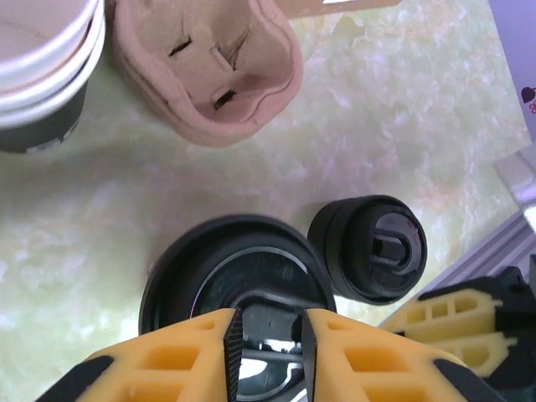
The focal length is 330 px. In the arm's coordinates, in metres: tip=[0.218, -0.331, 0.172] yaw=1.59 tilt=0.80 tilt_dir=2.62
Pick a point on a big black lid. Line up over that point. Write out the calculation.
Big black lid: pixel (180, 276)
Spot straight below the gripper: (228, 289)
Error right in the picture ≈ -0.016 m
Error up in the picture ≈ 0.005 m
Picture right, in the arm's axes = (cos(yaw), sin(yaw)) = (cos(1.59), sin(1.59)) = (-0.019, 1.000)
Picture up, in the arm's axes = (-sin(yaw), cos(yaw)) = (-1.000, -0.019)
Move = error right × picture right + error up × picture up = -0.016 × (-0.019, 1.000) + 0.005 × (-1.000, -0.019) = (-0.005, -0.016) m
Goal = tip + move = (0.218, -0.331) + (-0.005, -0.016) = (0.213, -0.347) m
Length of the move = √((-0.005)² + (-0.016)²) = 0.017 m
Lined up already (within 0.02 m)? 0.017 < 0.02, so yes
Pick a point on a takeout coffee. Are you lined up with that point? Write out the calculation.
Takeout coffee: pixel (368, 249)
Spot straight below the gripper: (228, 289)
Error right in the picture ≈ 0.128 m
Error up in the picture ≈ 0.018 m
Picture right, in the arm's axes = (cos(yaw), sin(yaw)) = (cos(1.59), sin(1.59)) = (-0.019, 1.000)
Picture up, in the arm's axes = (-sin(yaw), cos(yaw)) = (-1.000, -0.019)
Move = error right × picture right + error up × picture up = 0.128 × (-0.019, 1.000) + 0.018 × (-1.000, -0.019) = (-0.020, 0.128) m
Goal = tip + move = (0.218, -0.331) + (-0.020, 0.128) = (0.198, -0.203) m
Length of the move = √((-0.020)² + 0.128²) = 0.130 m
Lined up (within 0.02 m)? 0.130 ≥ 0.02, so no
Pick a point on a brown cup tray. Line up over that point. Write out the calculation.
Brown cup tray: pixel (251, 50)
Spot straight below the gripper: (228, 289)
Error right in the picture ≈ 0.040 m
Error up in the picture ≈ 0.155 m
Picture right, in the arm's axes = (cos(yaw), sin(yaw)) = (cos(1.59), sin(1.59)) = (-0.019, 1.000)
Picture up, in the arm's axes = (-sin(yaw), cos(yaw)) = (-1.000, -0.019)
Move = error right × picture right + error up × picture up = 0.040 × (-0.019, 1.000) + 0.155 × (-1.000, -0.019) = (-0.156, 0.037) m
Goal = tip + move = (0.218, -0.331) + (-0.156, 0.037) = (0.062, -0.294) m
Length of the move = √((-0.156)² + 0.037²) = 0.160 m
Lined up already (within 0.02 m)? 0.160 ≥ 0.02, so no
